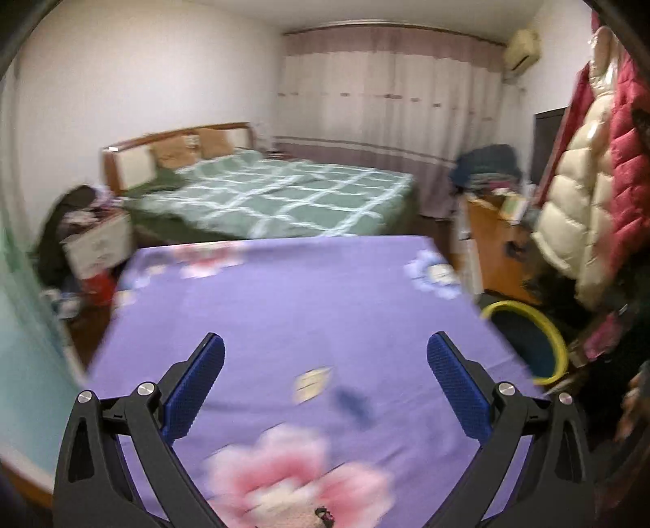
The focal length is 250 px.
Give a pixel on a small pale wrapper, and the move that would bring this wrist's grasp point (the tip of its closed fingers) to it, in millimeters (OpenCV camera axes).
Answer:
(310, 382), offset (-13, 90, 121)

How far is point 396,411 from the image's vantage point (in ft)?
0.72

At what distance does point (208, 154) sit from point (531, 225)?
9.546 ft

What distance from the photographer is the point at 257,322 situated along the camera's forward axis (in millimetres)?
324

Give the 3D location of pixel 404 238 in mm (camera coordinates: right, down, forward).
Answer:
(176, -64, 519)

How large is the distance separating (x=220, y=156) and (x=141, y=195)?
39.69 inches

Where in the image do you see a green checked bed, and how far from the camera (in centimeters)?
[276, 195], 136.0 centimeters

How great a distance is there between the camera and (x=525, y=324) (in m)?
0.43

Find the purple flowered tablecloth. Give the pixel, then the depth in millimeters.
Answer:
[284,308], 349 millimeters

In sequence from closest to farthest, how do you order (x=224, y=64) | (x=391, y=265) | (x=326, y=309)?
1. (x=326, y=309)
2. (x=391, y=265)
3. (x=224, y=64)

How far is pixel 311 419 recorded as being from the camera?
0.21m

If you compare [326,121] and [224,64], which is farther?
[326,121]

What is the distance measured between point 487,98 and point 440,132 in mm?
822

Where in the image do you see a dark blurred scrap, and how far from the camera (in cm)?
(354, 401), 23.2 cm

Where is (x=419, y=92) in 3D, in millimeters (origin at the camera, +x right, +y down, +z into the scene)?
(1149, -2077, 2269)

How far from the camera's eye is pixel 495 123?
6.743 ft

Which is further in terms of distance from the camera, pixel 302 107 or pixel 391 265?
pixel 302 107

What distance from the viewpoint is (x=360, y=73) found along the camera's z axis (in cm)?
242.8

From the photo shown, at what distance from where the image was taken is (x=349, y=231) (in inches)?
37.40

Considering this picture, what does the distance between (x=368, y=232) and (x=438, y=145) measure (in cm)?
230.5

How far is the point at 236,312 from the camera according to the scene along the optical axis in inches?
13.24
